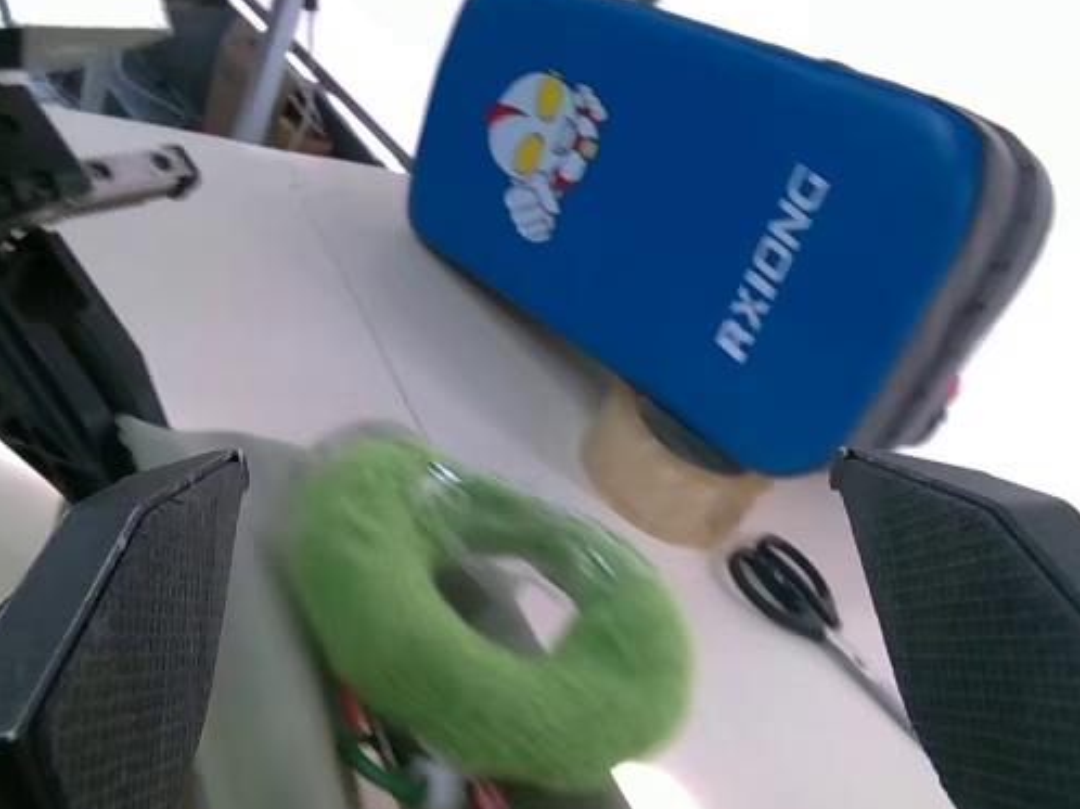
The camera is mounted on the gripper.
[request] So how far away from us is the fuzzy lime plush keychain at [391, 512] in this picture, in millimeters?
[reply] 161
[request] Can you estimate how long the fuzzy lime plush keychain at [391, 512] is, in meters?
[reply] 0.079
